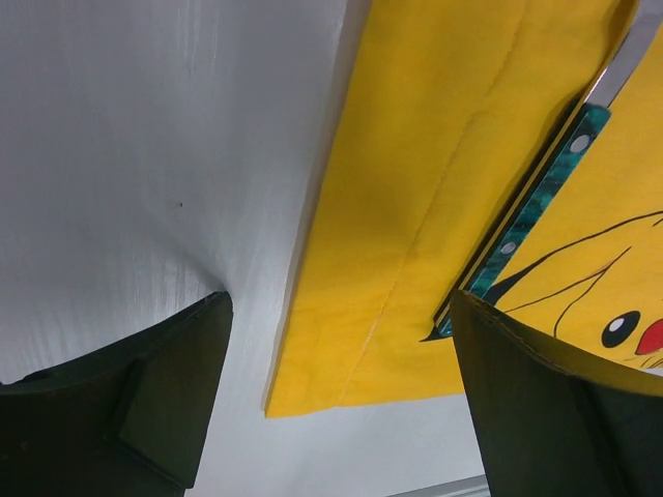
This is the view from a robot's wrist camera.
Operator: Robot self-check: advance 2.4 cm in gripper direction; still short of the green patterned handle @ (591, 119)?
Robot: yes
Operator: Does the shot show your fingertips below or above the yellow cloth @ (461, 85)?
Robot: below
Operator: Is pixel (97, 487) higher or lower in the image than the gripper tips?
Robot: lower
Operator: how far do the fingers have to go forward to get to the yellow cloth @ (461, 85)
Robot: 31 mm
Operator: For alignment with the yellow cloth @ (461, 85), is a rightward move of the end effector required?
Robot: yes
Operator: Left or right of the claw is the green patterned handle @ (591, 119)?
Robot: right
